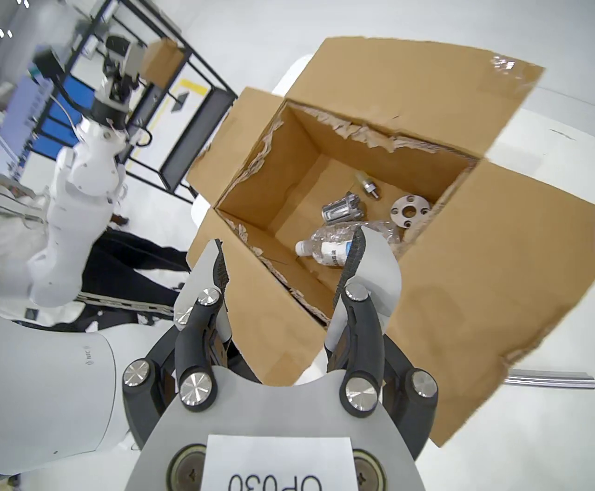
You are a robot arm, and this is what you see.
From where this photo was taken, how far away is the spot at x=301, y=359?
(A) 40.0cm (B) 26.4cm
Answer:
B
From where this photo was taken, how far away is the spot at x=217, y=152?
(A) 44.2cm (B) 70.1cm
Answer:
A
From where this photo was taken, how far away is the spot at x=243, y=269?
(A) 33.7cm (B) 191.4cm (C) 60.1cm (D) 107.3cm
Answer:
A
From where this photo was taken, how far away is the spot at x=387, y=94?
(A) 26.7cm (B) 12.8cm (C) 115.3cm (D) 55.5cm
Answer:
A
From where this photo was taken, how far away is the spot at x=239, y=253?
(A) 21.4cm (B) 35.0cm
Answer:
B
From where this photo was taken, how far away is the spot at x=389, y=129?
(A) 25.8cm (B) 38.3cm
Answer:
A
